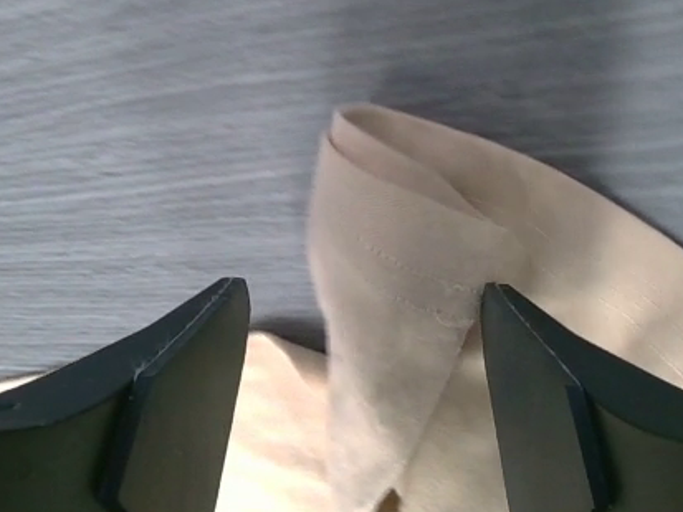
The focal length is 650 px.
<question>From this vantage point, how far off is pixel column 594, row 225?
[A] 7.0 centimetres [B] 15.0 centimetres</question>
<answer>[B] 15.0 centimetres</answer>
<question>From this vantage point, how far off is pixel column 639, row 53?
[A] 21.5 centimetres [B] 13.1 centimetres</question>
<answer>[B] 13.1 centimetres</answer>
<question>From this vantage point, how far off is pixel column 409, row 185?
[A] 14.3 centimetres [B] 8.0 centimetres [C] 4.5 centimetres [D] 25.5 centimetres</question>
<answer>[A] 14.3 centimetres</answer>
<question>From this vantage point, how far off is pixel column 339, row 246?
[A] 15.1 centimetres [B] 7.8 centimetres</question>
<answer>[A] 15.1 centimetres</answer>
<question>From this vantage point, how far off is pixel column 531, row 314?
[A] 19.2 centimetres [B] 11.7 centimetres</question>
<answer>[B] 11.7 centimetres</answer>
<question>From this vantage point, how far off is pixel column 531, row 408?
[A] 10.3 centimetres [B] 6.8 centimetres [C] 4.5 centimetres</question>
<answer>[A] 10.3 centimetres</answer>
